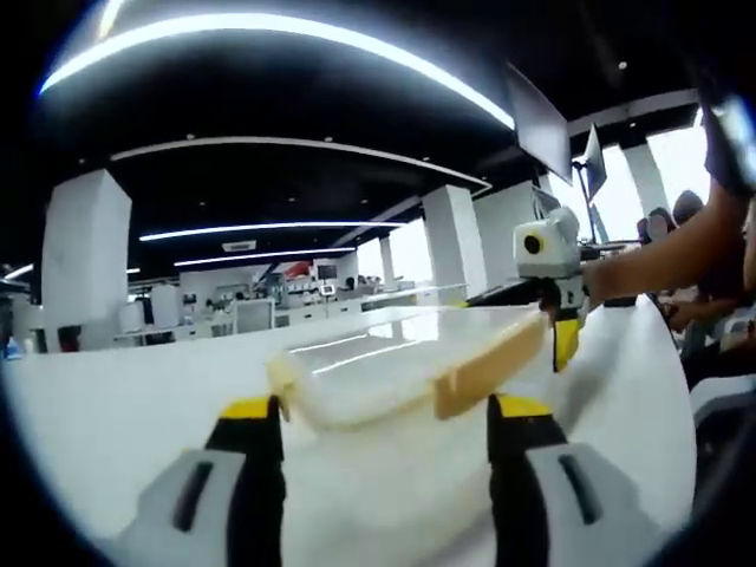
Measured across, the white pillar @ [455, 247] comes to 1.0 m.
